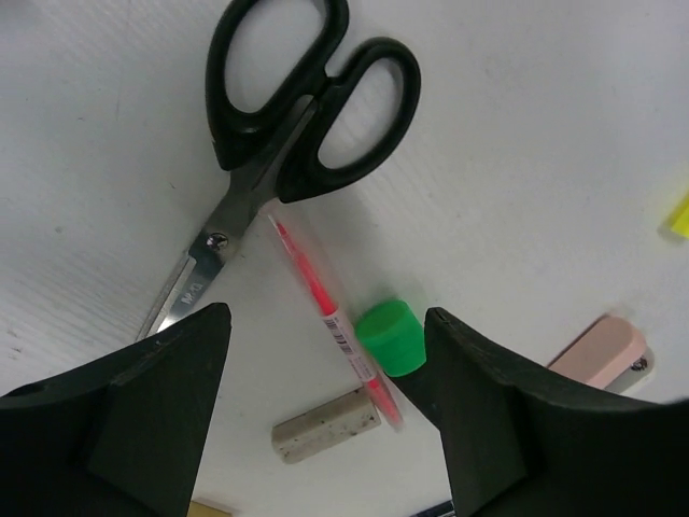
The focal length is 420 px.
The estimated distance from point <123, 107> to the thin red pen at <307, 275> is 8 cm.
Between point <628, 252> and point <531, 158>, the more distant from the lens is point <628, 252>.
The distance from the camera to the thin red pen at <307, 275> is 16 cm.
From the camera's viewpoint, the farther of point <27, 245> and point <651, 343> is point <651, 343>.
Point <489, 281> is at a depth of 20 cm.
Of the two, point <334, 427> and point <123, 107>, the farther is point <334, 427>.
